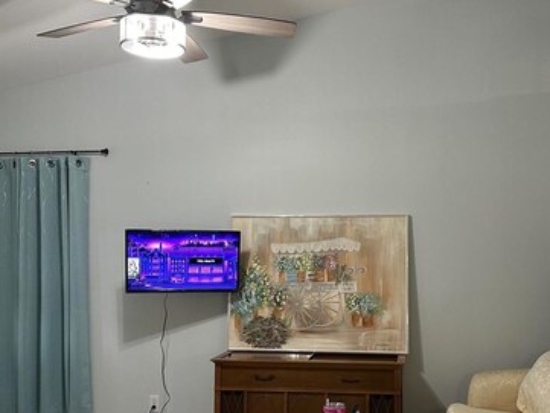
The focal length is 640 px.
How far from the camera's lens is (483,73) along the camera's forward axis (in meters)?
4.18

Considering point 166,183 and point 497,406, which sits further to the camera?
point 166,183

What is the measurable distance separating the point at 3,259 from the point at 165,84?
1669mm

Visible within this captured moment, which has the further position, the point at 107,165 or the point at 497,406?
the point at 107,165

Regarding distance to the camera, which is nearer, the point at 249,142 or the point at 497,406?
the point at 497,406

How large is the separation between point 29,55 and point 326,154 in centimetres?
200

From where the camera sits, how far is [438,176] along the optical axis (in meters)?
4.19

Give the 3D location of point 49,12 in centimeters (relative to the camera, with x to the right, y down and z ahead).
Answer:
(-122, -105, 367)

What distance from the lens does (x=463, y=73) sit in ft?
13.8

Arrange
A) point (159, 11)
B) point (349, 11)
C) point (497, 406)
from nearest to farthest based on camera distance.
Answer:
point (159, 11) < point (497, 406) < point (349, 11)

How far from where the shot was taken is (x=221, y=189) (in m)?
4.49

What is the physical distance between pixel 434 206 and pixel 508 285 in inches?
27.9

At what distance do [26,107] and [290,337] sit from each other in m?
2.51

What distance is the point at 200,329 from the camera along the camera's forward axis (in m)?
4.45

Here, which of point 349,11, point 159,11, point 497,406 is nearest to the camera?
point 159,11

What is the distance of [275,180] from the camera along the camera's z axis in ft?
14.5

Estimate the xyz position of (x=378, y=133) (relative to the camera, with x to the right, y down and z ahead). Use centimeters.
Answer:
(71, -49, 430)

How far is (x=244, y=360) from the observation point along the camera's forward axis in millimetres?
3929

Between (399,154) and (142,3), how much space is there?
208 cm

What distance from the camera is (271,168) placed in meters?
4.44

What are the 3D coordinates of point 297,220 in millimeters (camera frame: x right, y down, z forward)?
(161, 96, 4333)

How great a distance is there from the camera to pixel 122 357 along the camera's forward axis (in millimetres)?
4535

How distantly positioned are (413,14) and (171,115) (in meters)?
1.81
